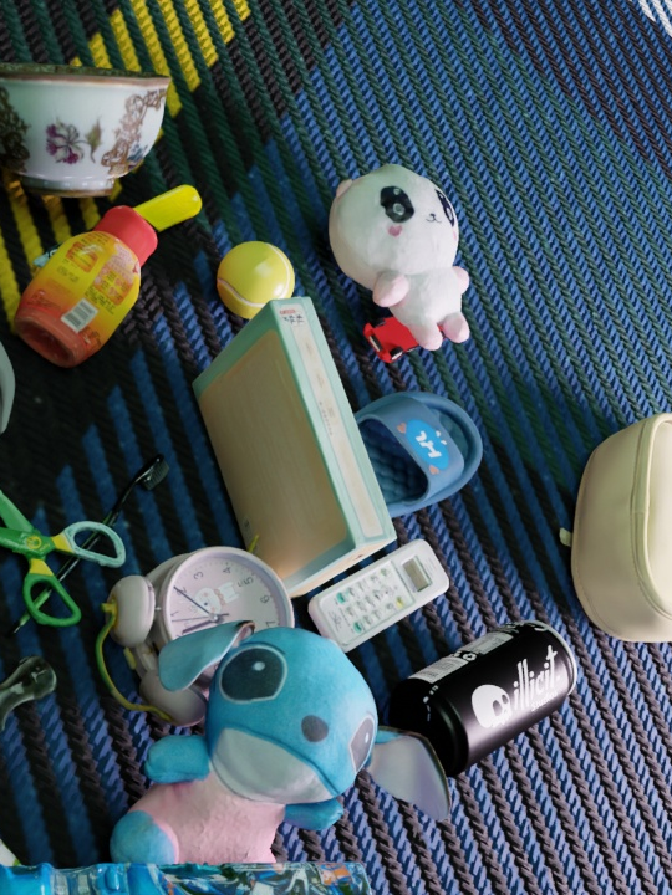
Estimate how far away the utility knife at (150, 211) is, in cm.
94.1
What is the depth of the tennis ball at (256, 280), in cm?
96.1
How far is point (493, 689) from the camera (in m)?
0.856
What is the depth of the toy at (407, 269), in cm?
102.7
